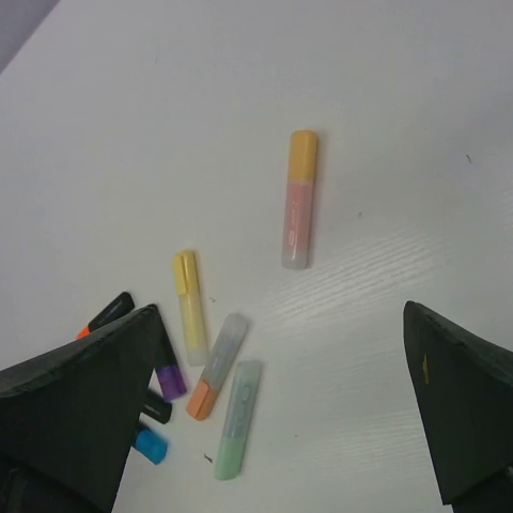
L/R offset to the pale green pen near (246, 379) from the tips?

left by 0.039 m

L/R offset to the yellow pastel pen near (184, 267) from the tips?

left by 0.106 m

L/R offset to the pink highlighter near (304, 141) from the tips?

right by 0.014 m

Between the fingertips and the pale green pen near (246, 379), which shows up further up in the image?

the fingertips

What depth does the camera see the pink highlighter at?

roughly 0.349 m

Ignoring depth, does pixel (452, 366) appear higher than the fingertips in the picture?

no

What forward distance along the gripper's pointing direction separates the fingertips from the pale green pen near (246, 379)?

roughly 0.085 m

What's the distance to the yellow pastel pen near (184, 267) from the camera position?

roughly 0.429 m

